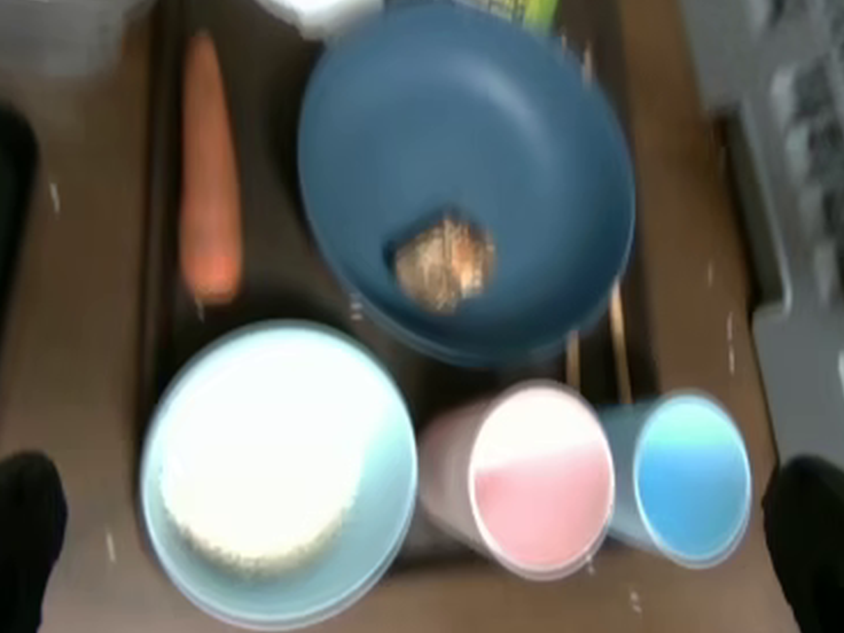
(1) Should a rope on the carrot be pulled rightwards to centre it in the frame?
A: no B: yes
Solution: B
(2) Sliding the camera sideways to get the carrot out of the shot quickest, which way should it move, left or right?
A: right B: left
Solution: A
